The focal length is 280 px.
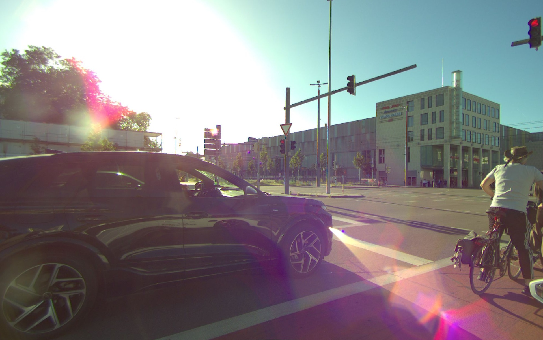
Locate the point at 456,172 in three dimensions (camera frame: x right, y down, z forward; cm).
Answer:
(4125, 9, 6286)

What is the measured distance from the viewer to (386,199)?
599 inches

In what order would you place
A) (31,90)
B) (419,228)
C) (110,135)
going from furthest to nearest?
(31,90), (110,135), (419,228)

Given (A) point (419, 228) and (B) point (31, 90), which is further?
(B) point (31, 90)

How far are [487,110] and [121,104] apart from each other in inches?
3580

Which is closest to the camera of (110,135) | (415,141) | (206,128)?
(206,128)

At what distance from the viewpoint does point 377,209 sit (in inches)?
438

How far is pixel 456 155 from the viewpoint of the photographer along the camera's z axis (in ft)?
206

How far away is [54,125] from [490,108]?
94.3 metres

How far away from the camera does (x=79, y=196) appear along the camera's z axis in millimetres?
2736

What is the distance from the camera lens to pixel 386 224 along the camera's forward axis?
7818mm

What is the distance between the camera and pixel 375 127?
73885 millimetres

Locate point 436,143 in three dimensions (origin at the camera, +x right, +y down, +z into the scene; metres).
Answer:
(37.42, -6.35, 64.10)

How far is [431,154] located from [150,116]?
215ft

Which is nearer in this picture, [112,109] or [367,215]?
[367,215]

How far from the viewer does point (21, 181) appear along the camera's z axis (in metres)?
2.49

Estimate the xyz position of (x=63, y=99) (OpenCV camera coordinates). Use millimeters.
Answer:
(-34327, -11293, 45444)

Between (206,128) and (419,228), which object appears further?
(206,128)

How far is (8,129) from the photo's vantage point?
3704 centimetres

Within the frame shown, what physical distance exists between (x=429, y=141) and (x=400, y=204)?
191ft

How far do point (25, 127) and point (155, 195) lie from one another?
4832 centimetres

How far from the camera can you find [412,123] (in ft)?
217

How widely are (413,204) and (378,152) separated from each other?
63.9 m
